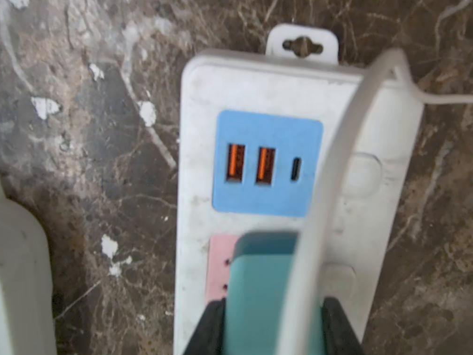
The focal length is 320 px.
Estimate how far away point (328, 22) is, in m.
0.120
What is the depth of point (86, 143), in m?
0.129
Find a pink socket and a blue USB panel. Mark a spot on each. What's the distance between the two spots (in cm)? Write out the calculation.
Pink socket: pixel (220, 252), depth: about 11.3 cm
Blue USB panel: pixel (267, 165), depth: about 10.7 cm
Difference across the image: about 3.4 cm
Depth difference = 11.3 - 10.7 = 0.6 cm
Straight-line distance = sqrt(difference across the image^2 + depth difference^2) = sqrt(3.4^2 + 0.6^2) = 3.5 cm
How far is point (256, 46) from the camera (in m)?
0.121
